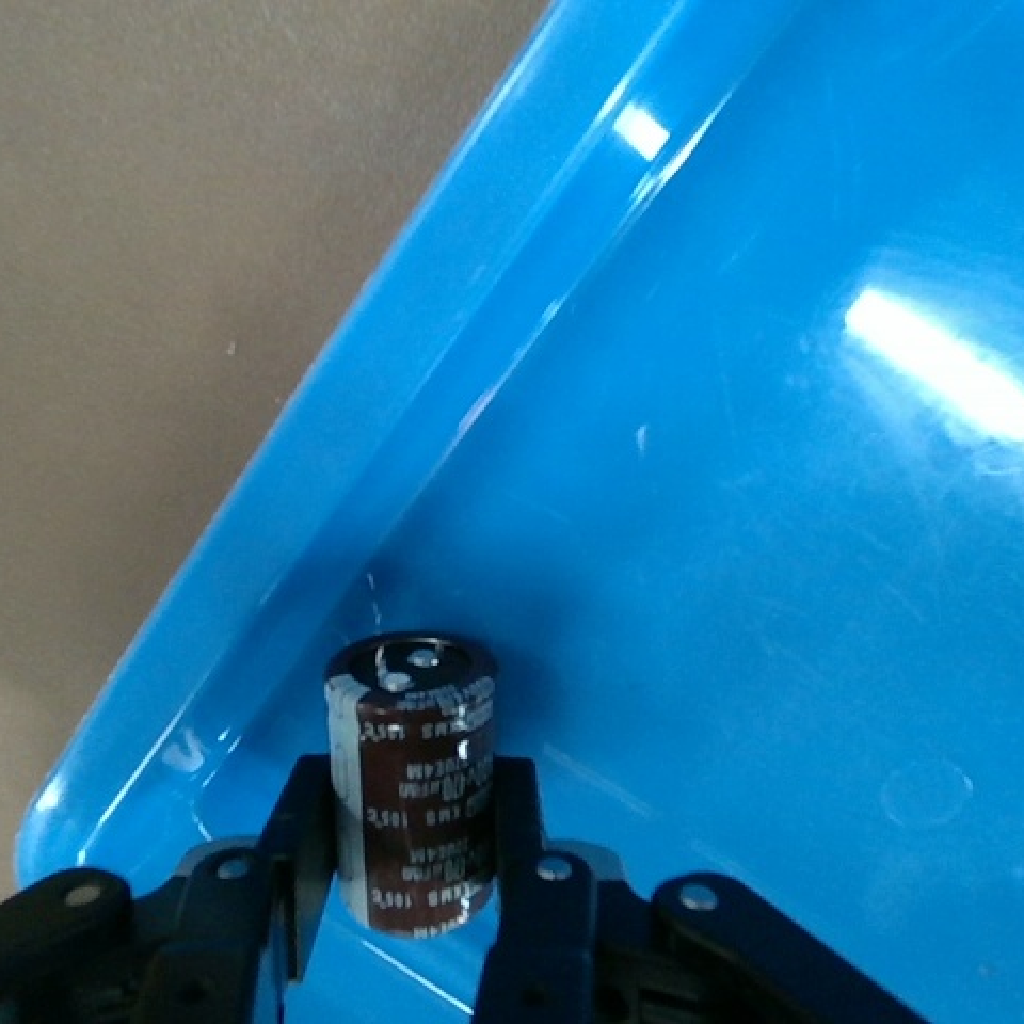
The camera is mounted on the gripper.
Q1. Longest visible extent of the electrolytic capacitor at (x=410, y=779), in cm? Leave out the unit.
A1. 5.2

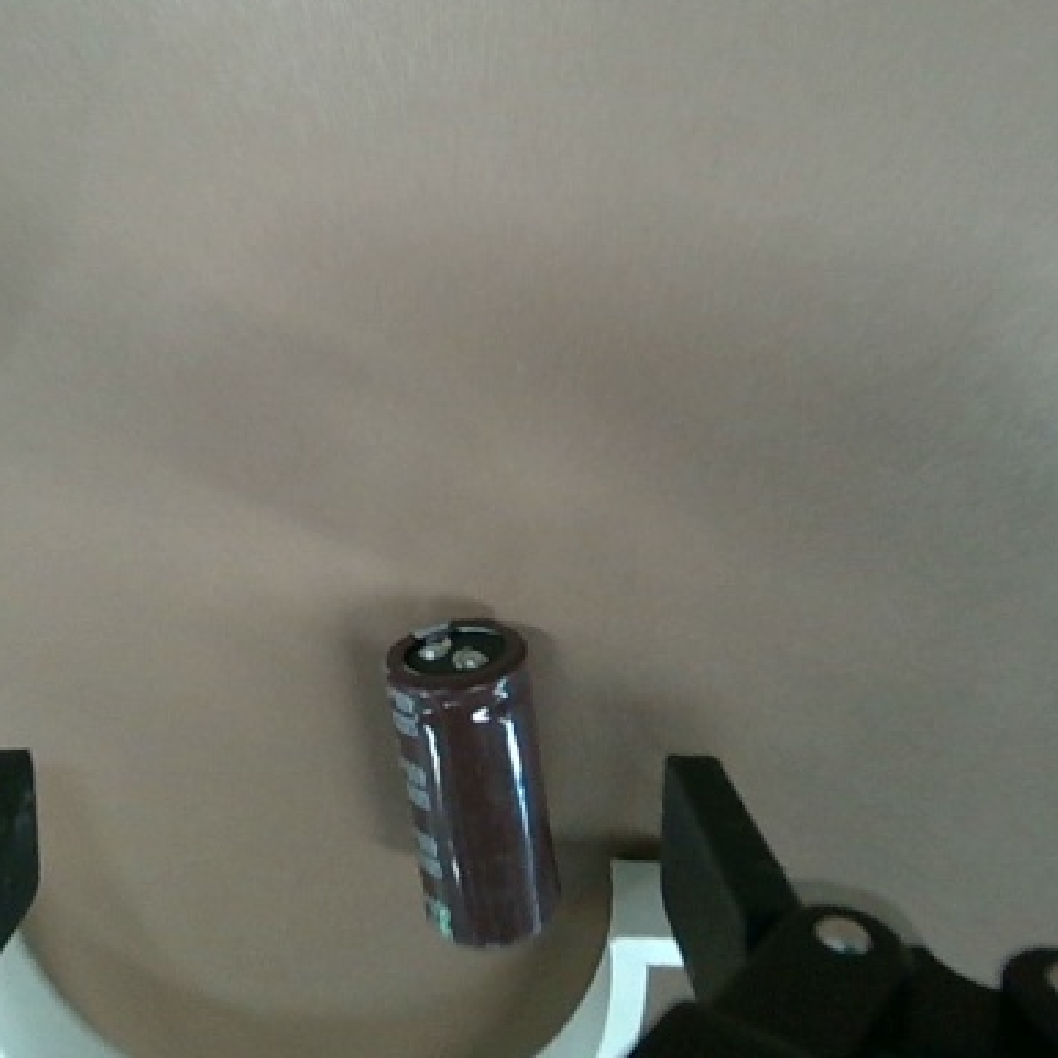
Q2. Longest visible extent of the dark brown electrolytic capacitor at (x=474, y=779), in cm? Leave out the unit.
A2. 6.8

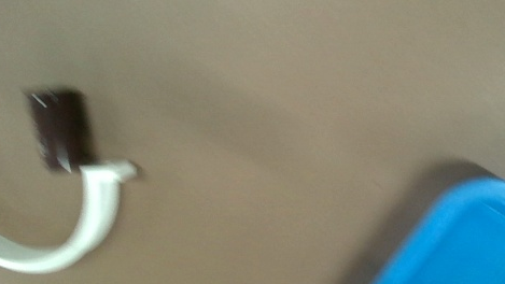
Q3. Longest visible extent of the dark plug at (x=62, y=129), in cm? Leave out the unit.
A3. 6.2

